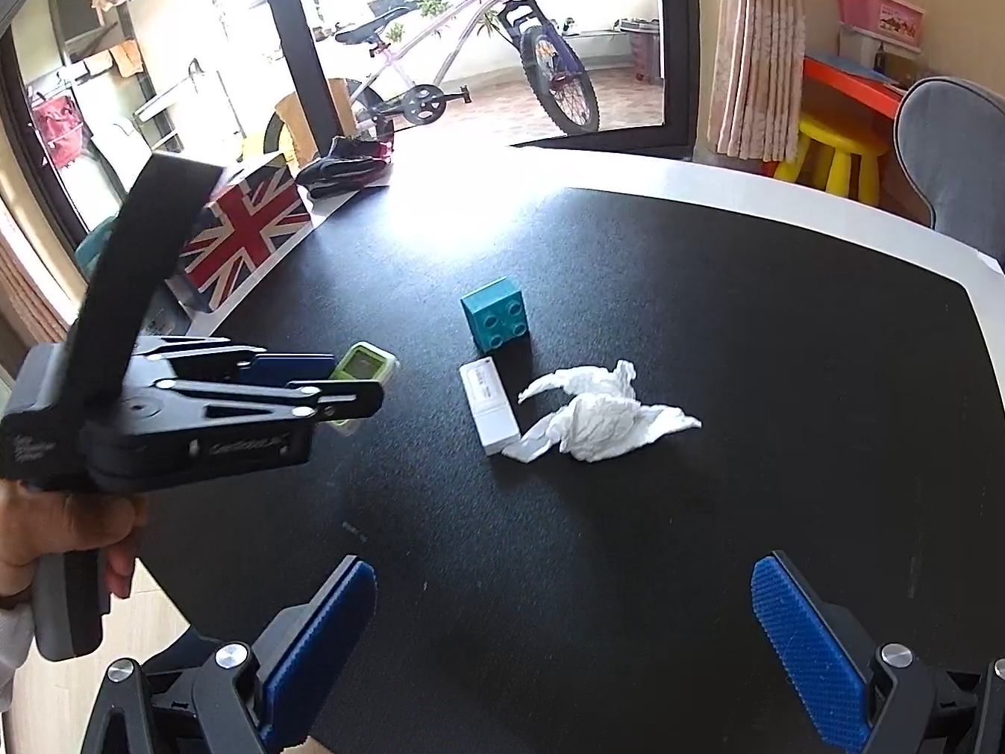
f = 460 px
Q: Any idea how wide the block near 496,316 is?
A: 3.3cm.
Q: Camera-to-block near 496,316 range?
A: 25.1cm.
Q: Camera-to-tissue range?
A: 20.3cm.
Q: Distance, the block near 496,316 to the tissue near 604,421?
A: 9.4cm.
